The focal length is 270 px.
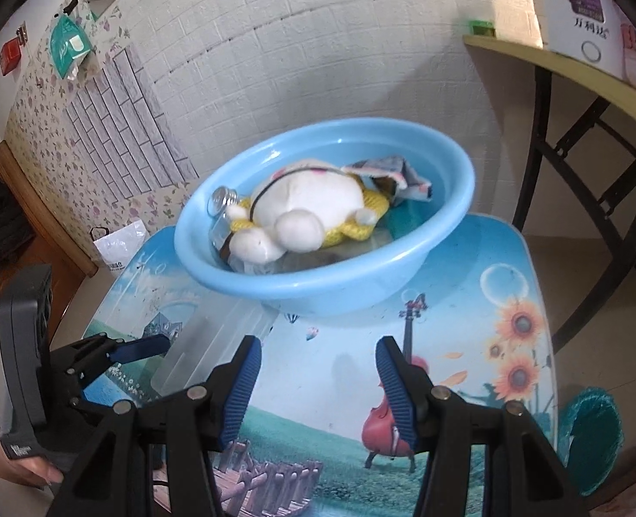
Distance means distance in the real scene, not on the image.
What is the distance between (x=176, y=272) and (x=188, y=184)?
2.361 ft

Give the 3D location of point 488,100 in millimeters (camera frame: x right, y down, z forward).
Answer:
(432, -411, 487)

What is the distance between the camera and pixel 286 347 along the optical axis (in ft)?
0.691

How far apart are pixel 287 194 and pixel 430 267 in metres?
0.147

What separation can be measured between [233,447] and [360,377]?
11.2cm

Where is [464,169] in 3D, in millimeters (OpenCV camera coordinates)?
(103, -64, 161)

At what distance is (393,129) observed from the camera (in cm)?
25.8

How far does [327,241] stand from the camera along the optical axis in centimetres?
16.8

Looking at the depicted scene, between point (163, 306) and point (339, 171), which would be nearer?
point (339, 171)

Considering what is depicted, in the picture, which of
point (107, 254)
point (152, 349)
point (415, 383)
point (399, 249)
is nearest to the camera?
point (415, 383)

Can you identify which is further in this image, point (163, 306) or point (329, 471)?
point (163, 306)

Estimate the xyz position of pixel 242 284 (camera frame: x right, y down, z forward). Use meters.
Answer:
(-0.040, 0.014, 0.135)

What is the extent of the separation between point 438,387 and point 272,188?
148 millimetres

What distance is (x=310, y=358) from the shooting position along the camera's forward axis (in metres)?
0.197

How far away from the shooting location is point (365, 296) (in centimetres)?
18.1

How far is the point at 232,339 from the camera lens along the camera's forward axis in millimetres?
191

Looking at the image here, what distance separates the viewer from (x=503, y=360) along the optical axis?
15.1 centimetres

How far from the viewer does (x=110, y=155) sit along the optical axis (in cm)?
82.4

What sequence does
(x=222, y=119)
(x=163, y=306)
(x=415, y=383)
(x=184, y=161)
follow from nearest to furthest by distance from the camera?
(x=415, y=383) → (x=163, y=306) → (x=222, y=119) → (x=184, y=161)

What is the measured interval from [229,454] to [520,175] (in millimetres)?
914

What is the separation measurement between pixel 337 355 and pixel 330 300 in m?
0.052

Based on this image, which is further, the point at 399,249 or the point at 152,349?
the point at 152,349

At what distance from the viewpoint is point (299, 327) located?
0.221m
